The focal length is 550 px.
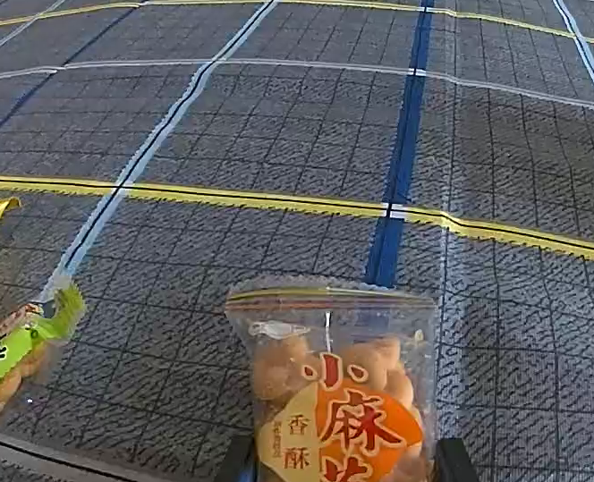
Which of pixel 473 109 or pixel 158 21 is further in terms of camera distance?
pixel 158 21

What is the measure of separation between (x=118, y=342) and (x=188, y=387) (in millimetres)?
28

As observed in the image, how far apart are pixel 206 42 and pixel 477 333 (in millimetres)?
242

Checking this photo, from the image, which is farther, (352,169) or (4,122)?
(4,122)

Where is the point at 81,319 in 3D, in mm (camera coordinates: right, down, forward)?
(-68, 23, 162)

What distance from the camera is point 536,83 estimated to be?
0.860ft

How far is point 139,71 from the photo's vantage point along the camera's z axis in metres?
0.287

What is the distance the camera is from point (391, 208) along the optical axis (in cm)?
18.9

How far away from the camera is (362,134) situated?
0.225 meters

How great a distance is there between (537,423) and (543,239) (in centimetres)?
7.4

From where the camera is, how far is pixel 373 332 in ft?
0.402

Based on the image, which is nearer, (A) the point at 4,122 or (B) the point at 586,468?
(B) the point at 586,468

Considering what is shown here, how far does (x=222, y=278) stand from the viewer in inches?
6.68

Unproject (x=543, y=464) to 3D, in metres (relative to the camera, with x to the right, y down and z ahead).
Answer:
(0.060, 0.053, 0.116)

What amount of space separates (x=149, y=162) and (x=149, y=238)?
0.155 ft

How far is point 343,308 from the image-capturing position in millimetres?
127

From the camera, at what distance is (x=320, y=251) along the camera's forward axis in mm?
175

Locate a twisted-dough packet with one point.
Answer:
(342, 477)
